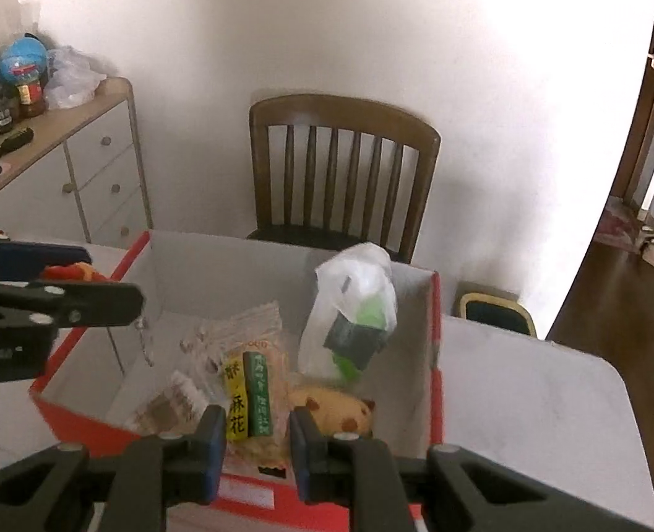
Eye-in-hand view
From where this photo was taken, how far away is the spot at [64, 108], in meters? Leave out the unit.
0.978
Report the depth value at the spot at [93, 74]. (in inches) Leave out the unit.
39.0
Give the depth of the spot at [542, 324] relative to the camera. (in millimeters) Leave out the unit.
1360
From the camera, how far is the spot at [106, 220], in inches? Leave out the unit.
41.9
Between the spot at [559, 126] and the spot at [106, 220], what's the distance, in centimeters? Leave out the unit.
114.7
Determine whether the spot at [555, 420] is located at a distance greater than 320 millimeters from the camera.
yes
